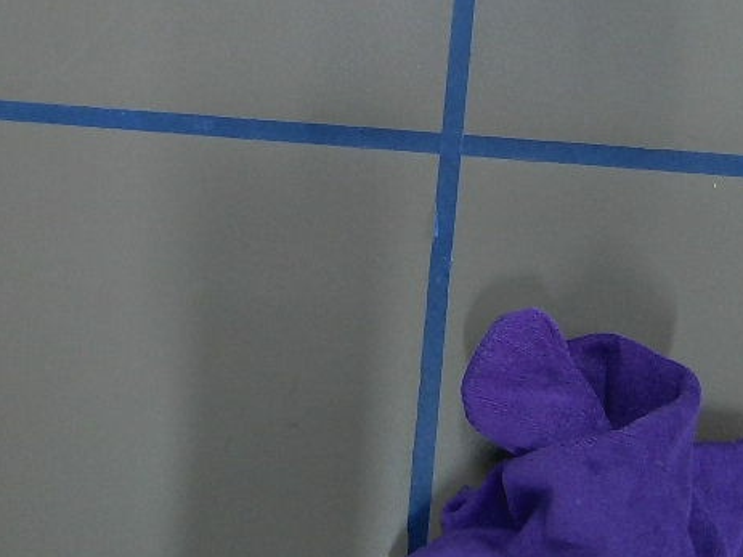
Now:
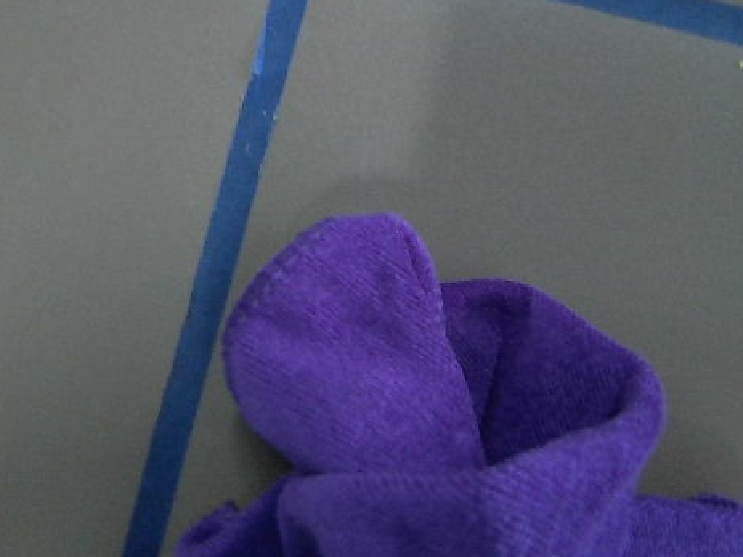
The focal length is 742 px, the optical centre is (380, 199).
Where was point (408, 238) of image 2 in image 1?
[546, 319]
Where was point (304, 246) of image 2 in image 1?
[494, 335]
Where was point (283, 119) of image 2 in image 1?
[456, 259]
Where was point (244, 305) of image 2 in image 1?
[470, 372]
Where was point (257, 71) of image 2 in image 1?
[436, 235]
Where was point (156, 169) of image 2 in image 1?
[388, 300]
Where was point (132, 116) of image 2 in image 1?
[369, 272]
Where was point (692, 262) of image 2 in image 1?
[709, 303]
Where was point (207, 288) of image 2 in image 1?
[429, 364]
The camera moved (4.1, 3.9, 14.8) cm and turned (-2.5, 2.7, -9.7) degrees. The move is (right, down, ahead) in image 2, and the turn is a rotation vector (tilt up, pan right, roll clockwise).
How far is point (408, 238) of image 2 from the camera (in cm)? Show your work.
Same point in image 1: (546, 319)
Lens distortion: small
Without the rotation = (546, 319) rotated by (2.5, -2.7, 9.7) degrees = (489, 308)
Parallax in x = 489 − 408 = 81 px
Pixels from centre = 489 − 380 = 109 px
Depth = (focal length × move right − pixels from centre × move ahead) / parallax = (742 × 4.1 − 109 × 14.8) / 81 = (3042.2 − 1613.2) / 81 = 1429 / 81 = 17.6 cm
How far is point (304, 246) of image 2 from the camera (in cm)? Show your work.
Same point in image 1: (494, 335)
Lens distortion: small
Without the rotation = (494, 335) rotated by (2.5, -2.7, 9.7) degrees = (436, 315)
Parallax in x = 436 − 304 = 132 px
Pixels from centre = 436 − 380 = 56 px
Depth = (focal length × move right − pixels from centre × move ahead) / parallax = (742 × 4.1 − 56 × 14.8) / 132 = (3042.2 − 828.8) / 132 = 2213.4 / 132 = 16.8 cm
